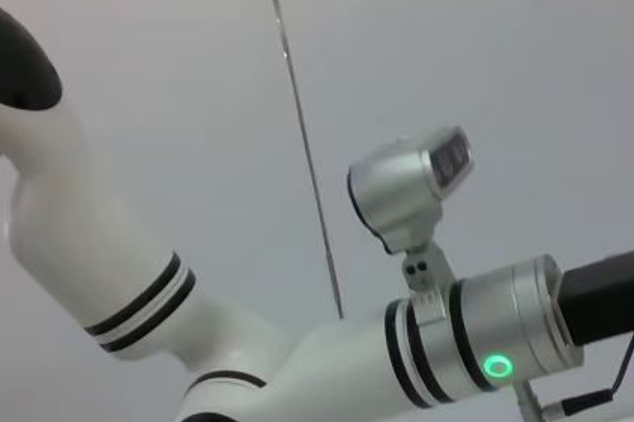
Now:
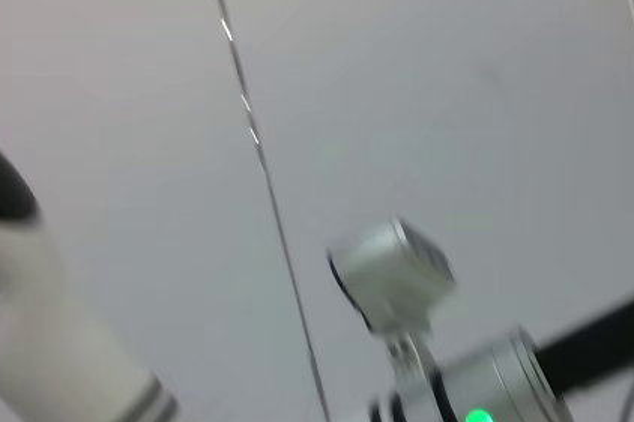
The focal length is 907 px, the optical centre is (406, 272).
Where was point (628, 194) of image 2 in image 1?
out of view
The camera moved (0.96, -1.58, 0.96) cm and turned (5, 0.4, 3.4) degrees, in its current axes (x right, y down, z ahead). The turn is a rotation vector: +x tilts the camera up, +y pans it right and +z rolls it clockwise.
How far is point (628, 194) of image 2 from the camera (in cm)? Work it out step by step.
Same point in image 1: out of view, so can't triangulate
Depth ≈ 92.1 cm
